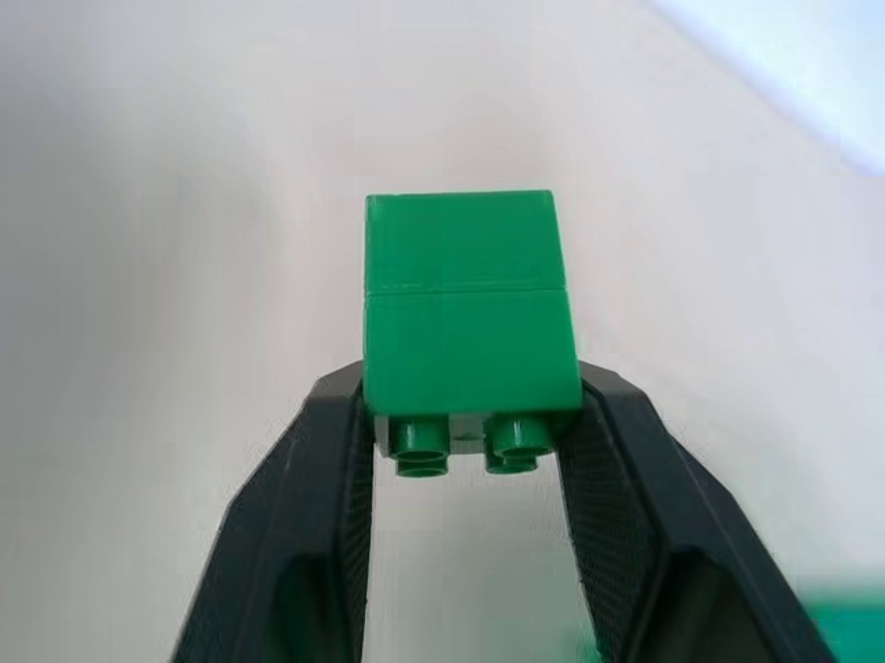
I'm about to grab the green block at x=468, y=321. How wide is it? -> Approximately 0.031 meters
